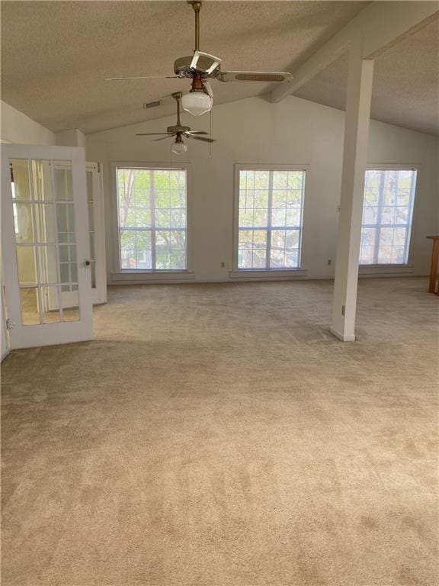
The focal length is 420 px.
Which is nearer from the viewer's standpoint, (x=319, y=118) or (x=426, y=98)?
(x=426, y=98)

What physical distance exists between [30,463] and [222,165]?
21.2 ft

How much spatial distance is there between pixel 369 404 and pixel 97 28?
11.1 ft

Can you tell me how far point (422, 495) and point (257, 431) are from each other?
105 cm

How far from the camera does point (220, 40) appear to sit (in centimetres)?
403

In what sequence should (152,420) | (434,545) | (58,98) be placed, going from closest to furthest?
1. (434,545)
2. (152,420)
3. (58,98)

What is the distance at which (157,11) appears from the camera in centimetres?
293

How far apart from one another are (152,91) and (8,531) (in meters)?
4.78

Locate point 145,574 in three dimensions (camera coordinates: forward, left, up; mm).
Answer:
(1796, 311, -1187)

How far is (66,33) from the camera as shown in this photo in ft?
9.39

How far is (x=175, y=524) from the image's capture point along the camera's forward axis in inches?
81.5

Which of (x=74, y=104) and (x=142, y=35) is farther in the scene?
(x=74, y=104)

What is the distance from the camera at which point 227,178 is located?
7.97 metres

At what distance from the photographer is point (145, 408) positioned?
3234 millimetres

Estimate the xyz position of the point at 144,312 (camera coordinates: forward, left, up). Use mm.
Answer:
(6055, 1070, -277)

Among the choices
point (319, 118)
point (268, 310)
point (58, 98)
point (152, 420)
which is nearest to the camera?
point (152, 420)

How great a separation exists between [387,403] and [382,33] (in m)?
3.20

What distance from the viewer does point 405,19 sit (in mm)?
3436

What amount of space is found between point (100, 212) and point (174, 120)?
8.34 ft

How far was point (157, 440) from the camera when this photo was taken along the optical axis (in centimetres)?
281

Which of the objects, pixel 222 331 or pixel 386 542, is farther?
pixel 222 331

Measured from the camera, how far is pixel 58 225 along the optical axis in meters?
4.62

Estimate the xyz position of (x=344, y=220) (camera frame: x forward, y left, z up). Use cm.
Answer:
(469, -138, 80)
